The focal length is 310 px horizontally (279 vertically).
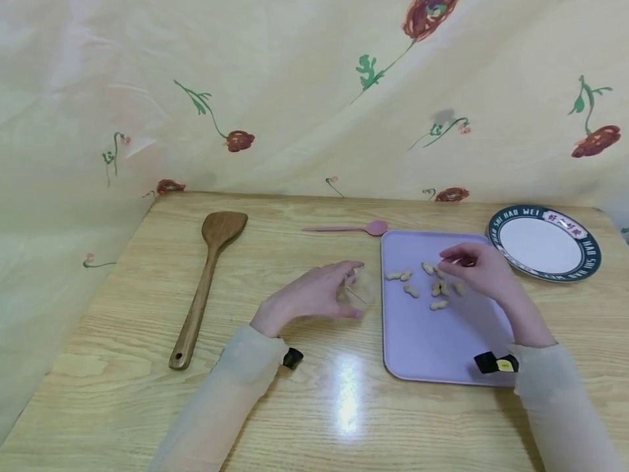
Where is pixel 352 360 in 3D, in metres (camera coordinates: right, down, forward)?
(0.059, 0.211, 0.472)

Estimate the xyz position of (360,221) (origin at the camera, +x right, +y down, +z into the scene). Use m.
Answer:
(0.098, -0.035, 0.651)

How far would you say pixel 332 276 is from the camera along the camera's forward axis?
0.459 m

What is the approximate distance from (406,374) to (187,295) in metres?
0.399

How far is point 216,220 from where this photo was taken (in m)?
0.663

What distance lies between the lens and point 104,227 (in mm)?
576

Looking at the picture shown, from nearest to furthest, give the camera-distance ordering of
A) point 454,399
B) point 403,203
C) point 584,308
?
point 454,399
point 584,308
point 403,203

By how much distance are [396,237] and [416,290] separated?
0.128m

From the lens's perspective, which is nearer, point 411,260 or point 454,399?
point 454,399

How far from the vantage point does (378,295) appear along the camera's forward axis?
1.784 ft

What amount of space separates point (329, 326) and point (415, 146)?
386mm

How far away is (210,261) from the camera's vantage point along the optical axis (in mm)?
596

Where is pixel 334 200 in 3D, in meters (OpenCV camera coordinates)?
(0.047, -0.090, 0.705)

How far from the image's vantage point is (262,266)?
0.601 meters

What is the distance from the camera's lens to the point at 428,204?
0.678 meters

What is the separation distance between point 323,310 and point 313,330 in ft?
0.320

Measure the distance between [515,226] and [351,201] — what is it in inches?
13.58

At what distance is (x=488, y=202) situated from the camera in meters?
0.660

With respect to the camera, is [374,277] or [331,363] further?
[374,277]

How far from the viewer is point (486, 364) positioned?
40.0 centimetres

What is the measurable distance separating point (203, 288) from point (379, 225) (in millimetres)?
361

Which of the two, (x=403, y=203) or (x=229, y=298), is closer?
(x=229, y=298)

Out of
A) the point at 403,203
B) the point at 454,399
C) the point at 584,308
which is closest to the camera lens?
the point at 454,399
